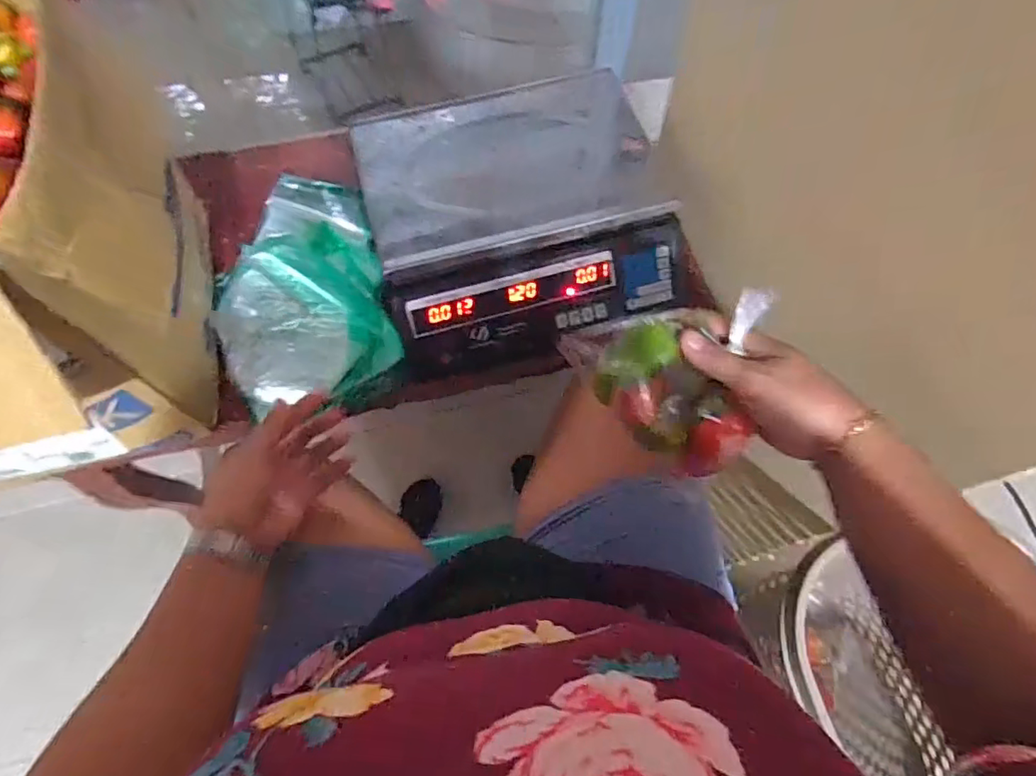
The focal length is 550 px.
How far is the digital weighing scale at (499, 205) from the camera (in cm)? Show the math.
Opposite edges: (383, 286), (680, 219)
Actual size ~ 36.4 cm
Size in pixels = sqrt((680 - 383)**2 + (286 - 219)**2) = 304 px
Distance = focal length * actual size / size in pixels = 550 * 36.4 / 304 = 65.9 cm
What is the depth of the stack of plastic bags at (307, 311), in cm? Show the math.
Opposite edges: (291, 175), (291, 403)
Actual size ~ 27.0 cm
Size in pixels = 403 - 175 = 228 px
Distance = focal length * actual size / size in pixels = 550 * 27.0 / 228 = 65.1 cm
